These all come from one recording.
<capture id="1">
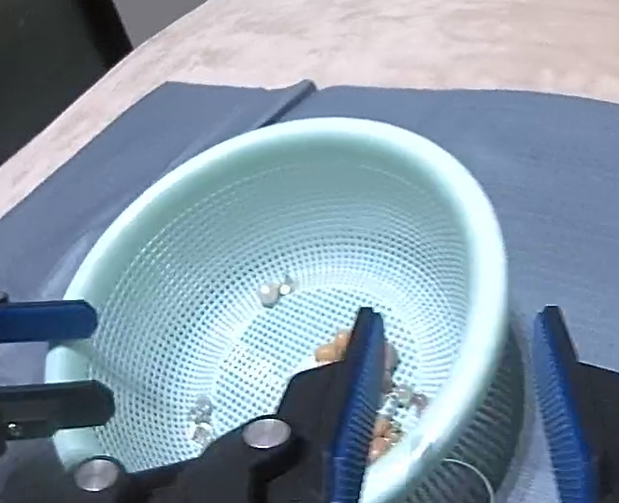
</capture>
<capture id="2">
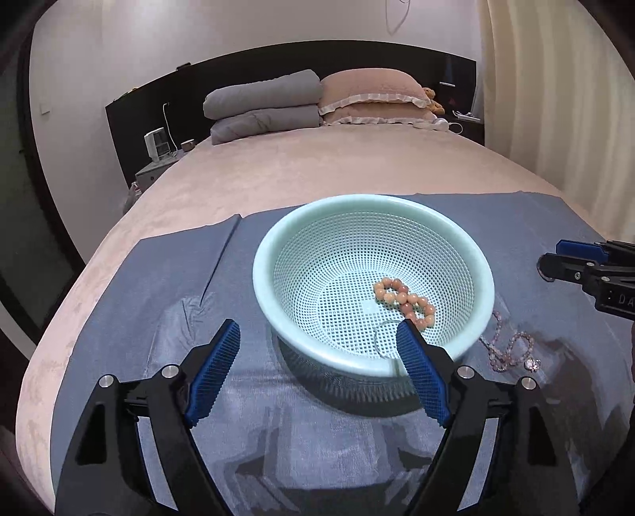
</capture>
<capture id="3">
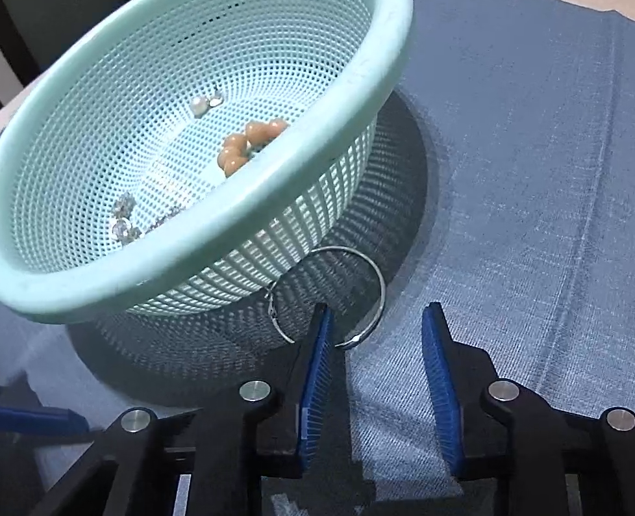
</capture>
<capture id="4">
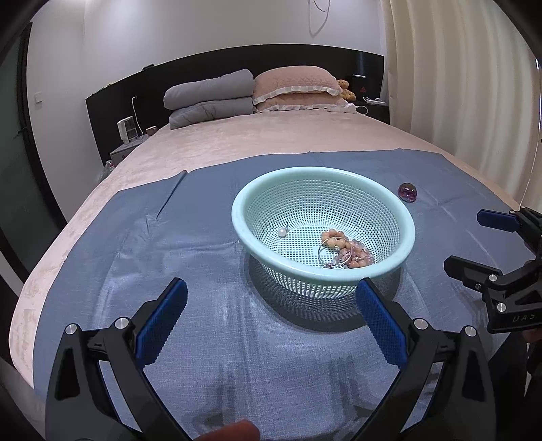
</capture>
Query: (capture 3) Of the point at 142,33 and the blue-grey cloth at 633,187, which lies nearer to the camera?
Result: The blue-grey cloth at 633,187
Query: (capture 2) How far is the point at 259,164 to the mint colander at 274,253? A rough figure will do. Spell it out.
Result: Fifty-six centimetres
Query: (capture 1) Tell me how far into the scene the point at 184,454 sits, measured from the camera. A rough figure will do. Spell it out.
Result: Twenty-seven centimetres
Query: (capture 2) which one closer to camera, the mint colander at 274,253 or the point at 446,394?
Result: The point at 446,394
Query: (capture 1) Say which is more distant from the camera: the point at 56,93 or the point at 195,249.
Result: The point at 56,93
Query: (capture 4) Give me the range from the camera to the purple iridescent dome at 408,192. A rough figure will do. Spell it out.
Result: Thirty-five centimetres
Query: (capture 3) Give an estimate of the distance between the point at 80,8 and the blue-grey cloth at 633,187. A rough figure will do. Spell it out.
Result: One hundred eighty centimetres
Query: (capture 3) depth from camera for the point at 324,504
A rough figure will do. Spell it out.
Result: Eleven centimetres
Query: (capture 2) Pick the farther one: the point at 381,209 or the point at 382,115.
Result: The point at 382,115
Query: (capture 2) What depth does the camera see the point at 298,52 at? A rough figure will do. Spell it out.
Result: One hundred fifteen centimetres
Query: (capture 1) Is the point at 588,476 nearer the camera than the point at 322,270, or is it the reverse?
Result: The point at 588,476
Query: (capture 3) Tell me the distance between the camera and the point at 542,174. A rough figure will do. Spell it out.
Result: Fifteen centimetres
